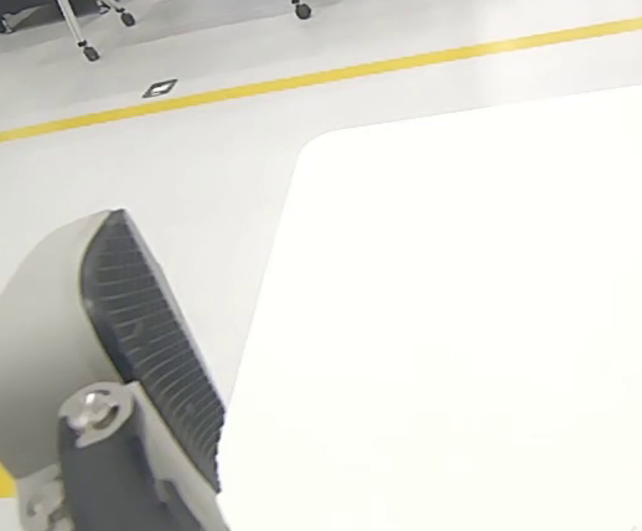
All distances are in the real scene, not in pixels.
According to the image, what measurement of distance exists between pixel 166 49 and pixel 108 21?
797 mm

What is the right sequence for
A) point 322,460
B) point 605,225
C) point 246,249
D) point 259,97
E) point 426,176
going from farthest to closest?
1. point 259,97
2. point 246,249
3. point 426,176
4. point 605,225
5. point 322,460

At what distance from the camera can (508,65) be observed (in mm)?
1983

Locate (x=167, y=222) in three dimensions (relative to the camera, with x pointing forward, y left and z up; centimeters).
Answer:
(200.4, 46.7, 13.6)

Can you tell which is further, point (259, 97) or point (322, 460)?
point (259, 97)

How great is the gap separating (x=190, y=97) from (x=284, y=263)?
7.558 ft

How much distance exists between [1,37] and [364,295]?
14.147ft

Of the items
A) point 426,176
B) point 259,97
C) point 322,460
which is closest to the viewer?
point 322,460

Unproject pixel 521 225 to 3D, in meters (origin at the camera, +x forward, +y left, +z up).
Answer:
(0.385, -0.134, 0.027)

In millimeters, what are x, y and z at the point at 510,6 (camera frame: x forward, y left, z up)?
(2289, -756, 1068)

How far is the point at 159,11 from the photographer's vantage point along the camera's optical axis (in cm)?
346.4

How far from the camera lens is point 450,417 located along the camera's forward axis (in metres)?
0.315

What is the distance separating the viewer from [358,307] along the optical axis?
15.31 inches

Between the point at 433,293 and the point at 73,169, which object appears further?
the point at 73,169

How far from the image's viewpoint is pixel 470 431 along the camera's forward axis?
30.5cm

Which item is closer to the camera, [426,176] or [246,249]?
[426,176]

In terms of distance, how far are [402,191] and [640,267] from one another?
18.6 centimetres

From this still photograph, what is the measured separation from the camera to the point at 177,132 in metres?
2.398

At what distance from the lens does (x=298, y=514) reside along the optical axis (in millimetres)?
312

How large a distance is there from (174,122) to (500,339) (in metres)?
2.312

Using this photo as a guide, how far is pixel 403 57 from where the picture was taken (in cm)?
225.7

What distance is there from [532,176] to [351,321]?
0.553 feet

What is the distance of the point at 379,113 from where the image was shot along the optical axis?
203.8cm
